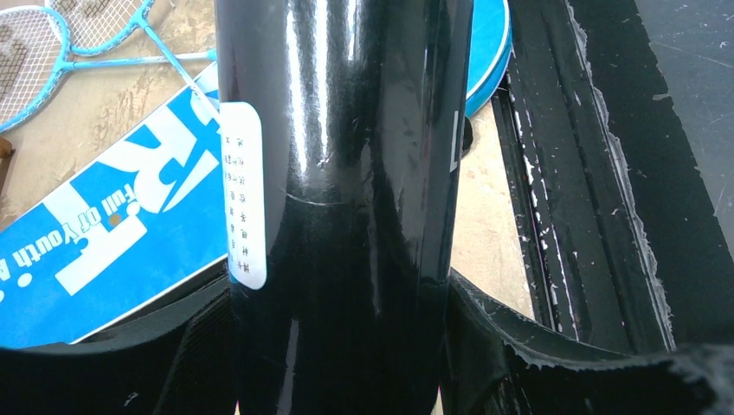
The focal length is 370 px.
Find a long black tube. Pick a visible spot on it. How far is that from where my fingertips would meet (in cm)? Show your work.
Where the fingertips would meet: at (353, 274), depth ≈ 14.8 cm
Long black tube: at (343, 68), depth ≈ 6.8 cm
Forward = object depth - fingertip depth = 6.8 - 14.8 = -8.0 cm
Right of the fingertips ≈ 0.2 cm
Down from the fingertips ≈ -5.1 cm
Distance = √(forward² + right² + down²) = √((-8.0)² + 0.2² + (-5.1)²) = 9.5 cm
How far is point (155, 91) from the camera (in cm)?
40.7
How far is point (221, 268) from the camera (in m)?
0.305
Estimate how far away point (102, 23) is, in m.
0.450
